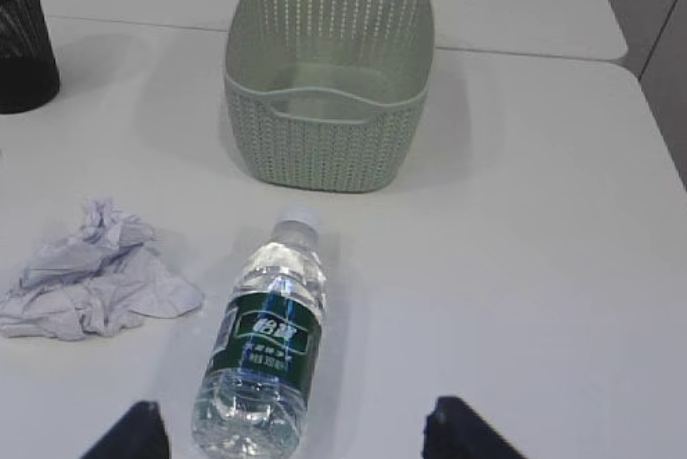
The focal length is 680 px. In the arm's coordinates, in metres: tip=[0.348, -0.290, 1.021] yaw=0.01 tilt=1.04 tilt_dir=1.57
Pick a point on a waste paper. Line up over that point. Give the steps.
Waste paper: at (92, 289)
Going straight down, the gripper lands: below the picture
Error right in the picture: about -0.114 m
Error up in the picture: about 0.193 m
Picture right, in the arm's axes = (cos(yaw), sin(yaw)) = (cos(0.01), sin(0.01)) = (1.000, 0.010)
Picture up, in the arm's axes = (-sin(yaw), cos(yaw)) = (-0.010, 1.000)
Move = error right * picture right + error up * picture up = -0.114 * (1.000, 0.010) + 0.193 * (-0.010, 1.000) = (-0.116, 0.192) m
New position = tip + move = (0.348, -0.290) + (-0.116, 0.192) = (0.232, -0.098) m
Length of the move = sqrt((-0.116)^2 + 0.192^2) = 0.224 m
Lined up before the move (within 0.02 m)? 0.224 >= 0.02, so no
